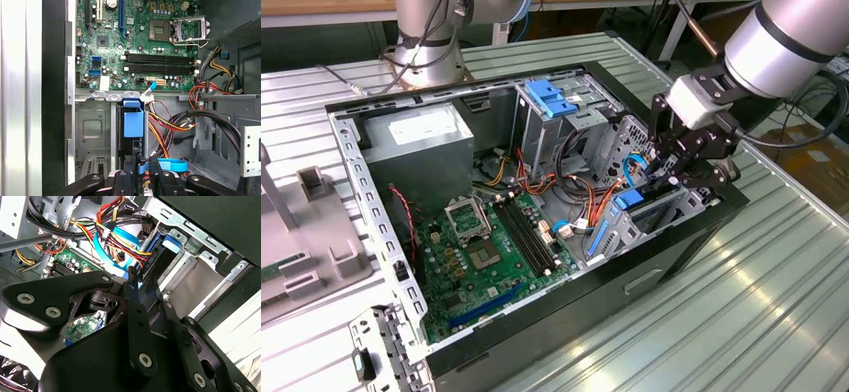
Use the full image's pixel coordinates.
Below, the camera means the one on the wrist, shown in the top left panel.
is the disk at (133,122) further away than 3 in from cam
Yep

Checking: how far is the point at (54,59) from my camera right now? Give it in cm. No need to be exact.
~14 cm

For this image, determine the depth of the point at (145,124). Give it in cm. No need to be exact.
~18 cm

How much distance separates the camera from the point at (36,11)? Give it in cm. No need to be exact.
~29 cm

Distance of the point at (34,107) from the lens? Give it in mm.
~297 mm

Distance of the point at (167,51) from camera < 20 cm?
Nope

